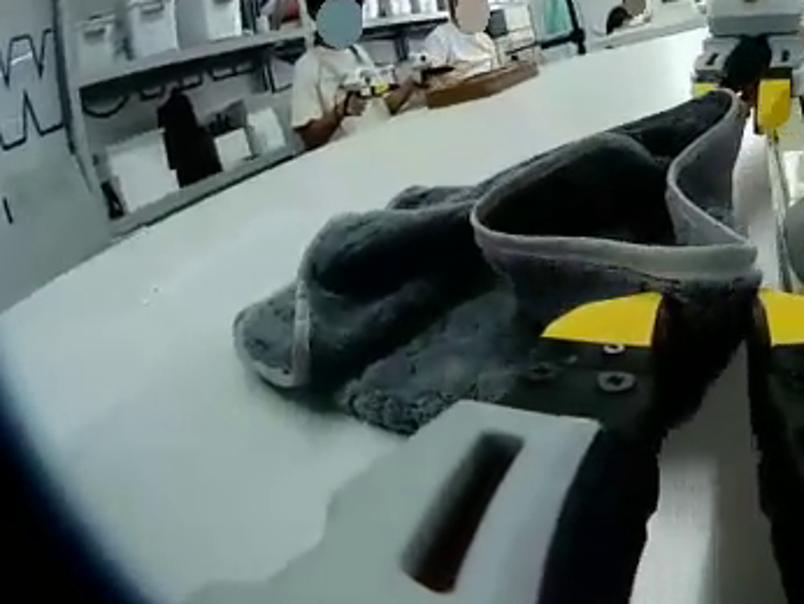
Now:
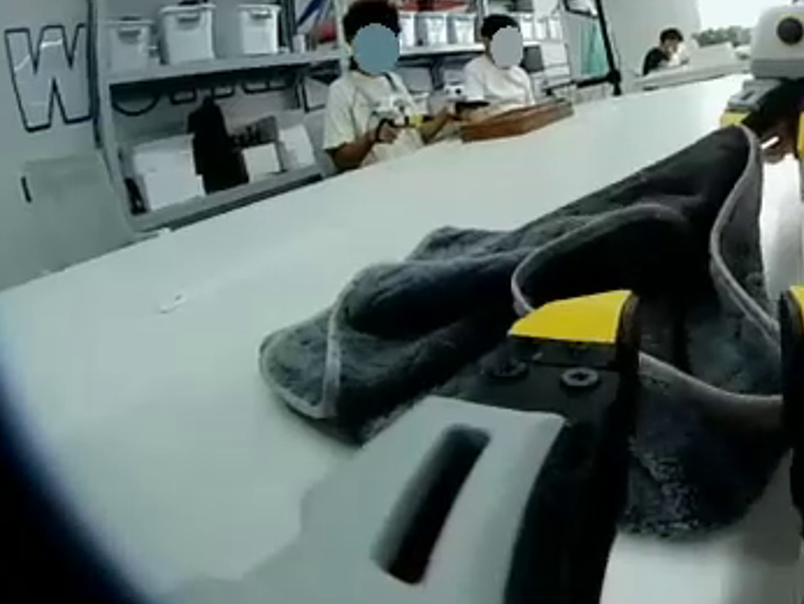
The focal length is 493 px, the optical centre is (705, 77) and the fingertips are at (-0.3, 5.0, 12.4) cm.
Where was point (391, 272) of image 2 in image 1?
[357, 225]
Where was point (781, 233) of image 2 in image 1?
[748, 171]
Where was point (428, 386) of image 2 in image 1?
[399, 346]
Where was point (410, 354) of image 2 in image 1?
[376, 312]
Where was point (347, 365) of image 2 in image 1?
[315, 327]
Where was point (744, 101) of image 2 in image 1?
[709, 66]
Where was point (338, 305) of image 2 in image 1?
[305, 262]
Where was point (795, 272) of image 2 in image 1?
[763, 210]
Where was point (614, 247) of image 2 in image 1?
[575, 179]
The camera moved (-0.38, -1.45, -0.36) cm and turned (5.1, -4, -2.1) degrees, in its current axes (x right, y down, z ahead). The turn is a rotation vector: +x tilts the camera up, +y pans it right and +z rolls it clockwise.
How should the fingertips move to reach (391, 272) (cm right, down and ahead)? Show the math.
Match in image 1: (357, 225)
Lens distortion: too large to triangulate
Depth by eye ≈ 21.5 cm
Right of the camera ≈ -17.3 cm
Down from the camera ≈ 10.8 cm
From the fingertips = (right, down, depth) - fingertips = (-17.3, 10.8, 21.5) - (-0.3, 5.0, 12.4) = (-17.0, 5.8, 9.1) cm
Is that point where the fingertips would close? no
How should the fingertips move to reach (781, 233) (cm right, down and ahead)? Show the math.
Match in image 1: (748, 171)
Lens distortion: too large to triangulate
Depth by eye ≈ 35.8 cm
Right of the camera ≈ 5.8 cm
Down from the camera ≈ 11.8 cm
From the fingertips = (right, down, depth) - fingertips = (5.8, 11.8, 35.8) - (-0.3, 5.0, 12.4) = (6.1, 6.8, 23.4) cm
Is that point where the fingertips would close? no
